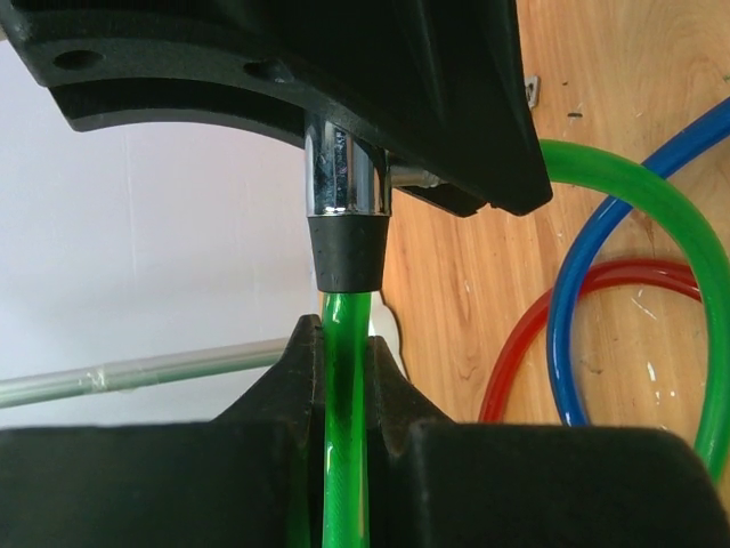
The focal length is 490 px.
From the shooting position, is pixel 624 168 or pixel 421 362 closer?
pixel 624 168

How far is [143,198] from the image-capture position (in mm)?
627

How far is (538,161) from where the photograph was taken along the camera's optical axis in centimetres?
12.7

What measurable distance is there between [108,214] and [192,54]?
1.965 ft

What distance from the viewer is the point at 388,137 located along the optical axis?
10.9cm

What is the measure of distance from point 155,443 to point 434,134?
0.315 feet

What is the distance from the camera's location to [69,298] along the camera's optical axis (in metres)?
0.578

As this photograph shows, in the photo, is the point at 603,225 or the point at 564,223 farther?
the point at 564,223

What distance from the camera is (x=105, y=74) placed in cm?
9.2

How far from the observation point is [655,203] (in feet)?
0.495

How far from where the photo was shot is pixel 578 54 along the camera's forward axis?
26.6cm

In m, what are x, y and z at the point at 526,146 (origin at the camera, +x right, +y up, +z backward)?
(0.041, 0.032, -0.126)

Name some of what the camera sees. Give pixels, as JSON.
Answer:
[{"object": "green cable", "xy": [345, 457]}]

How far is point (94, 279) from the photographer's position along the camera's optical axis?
0.592 metres

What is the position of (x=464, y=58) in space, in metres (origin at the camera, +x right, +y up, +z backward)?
(0.023, 0.051, -0.116)

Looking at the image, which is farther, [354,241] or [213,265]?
[213,265]

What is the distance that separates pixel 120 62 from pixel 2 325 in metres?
0.601

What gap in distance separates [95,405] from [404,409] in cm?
59.5
